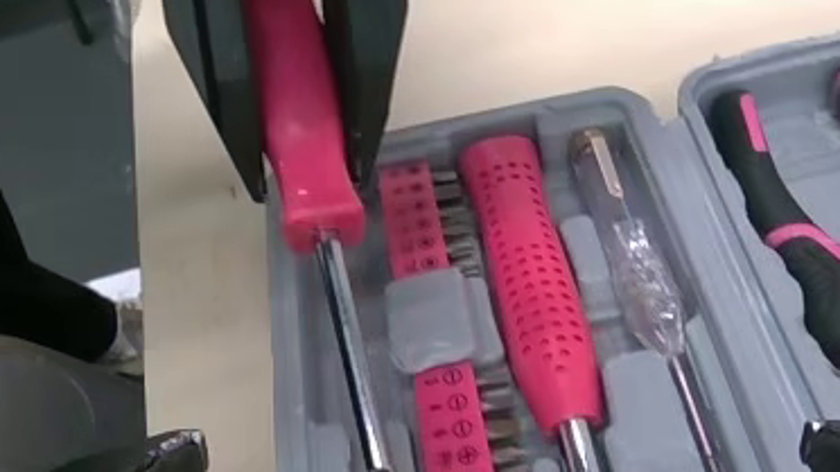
Roughly where is the pink dotted handle relative to the camera, in inches? Use x forward, y left, z up for the axes and give x, y, z.
=> (9.1, -1.2, 0.7)
